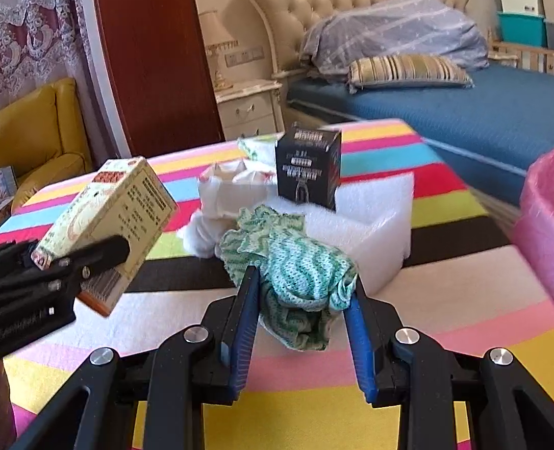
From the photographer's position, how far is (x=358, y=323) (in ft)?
0.293

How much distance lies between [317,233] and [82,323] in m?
0.213

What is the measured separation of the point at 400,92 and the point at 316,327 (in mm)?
1298

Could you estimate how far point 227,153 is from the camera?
1.609 ft

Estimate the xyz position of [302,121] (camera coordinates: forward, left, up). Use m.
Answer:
(1.810, -0.150, 0.617)

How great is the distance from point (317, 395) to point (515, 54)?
3.642 m

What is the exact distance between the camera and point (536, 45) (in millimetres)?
1893

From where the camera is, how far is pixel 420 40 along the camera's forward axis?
1.479 m

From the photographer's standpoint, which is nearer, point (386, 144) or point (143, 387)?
point (143, 387)

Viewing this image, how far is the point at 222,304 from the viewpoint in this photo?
0.323 feet

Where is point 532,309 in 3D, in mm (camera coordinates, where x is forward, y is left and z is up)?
(149, -163, -59)

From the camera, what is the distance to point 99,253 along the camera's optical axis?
0.163 meters

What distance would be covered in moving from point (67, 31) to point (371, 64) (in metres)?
1.699

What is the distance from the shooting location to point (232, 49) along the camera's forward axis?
178.6cm

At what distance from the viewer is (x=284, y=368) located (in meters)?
0.170

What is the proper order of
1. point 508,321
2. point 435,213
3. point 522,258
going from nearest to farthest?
point 508,321
point 522,258
point 435,213

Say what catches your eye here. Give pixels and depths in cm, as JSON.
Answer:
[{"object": "yellow armchair", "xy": [33, 138], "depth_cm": 123.2}, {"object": "bed", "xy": [502, 106], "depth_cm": 84.2}, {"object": "black box", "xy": [308, 171], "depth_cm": 21.8}]

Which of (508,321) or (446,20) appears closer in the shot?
(508,321)
